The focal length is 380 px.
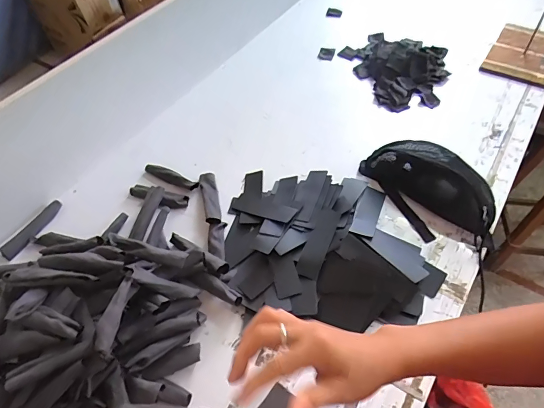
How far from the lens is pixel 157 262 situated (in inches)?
26.57

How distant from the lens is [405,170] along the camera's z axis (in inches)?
33.27

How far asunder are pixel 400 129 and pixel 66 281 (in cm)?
89.8

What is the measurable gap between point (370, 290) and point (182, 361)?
0.351 m

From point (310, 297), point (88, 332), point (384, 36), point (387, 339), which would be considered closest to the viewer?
point (387, 339)

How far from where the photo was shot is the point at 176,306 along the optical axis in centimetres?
67.3

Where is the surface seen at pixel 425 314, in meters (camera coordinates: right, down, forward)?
(0.277, 0.200, 0.678)

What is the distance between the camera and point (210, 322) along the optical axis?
69.1 centimetres

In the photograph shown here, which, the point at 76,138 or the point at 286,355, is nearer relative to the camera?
the point at 286,355

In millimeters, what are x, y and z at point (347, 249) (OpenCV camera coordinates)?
(146, 88, 720)

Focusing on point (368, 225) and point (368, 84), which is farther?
point (368, 84)

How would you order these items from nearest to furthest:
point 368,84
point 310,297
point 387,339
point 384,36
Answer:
point 387,339 → point 310,297 → point 368,84 → point 384,36

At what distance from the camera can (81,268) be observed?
2.043 feet

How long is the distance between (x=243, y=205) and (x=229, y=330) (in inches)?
10.87

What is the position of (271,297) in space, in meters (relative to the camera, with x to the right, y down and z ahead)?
(0.000, 0.173, 0.694)

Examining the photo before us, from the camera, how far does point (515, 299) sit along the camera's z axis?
154.9 cm

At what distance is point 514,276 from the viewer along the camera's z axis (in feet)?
5.070

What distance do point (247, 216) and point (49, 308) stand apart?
401 mm

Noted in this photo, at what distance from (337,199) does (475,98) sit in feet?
1.615

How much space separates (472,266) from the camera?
72.5cm

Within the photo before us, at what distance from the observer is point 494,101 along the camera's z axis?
99.6cm

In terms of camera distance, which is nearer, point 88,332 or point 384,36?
point 88,332

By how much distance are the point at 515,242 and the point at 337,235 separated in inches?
39.62
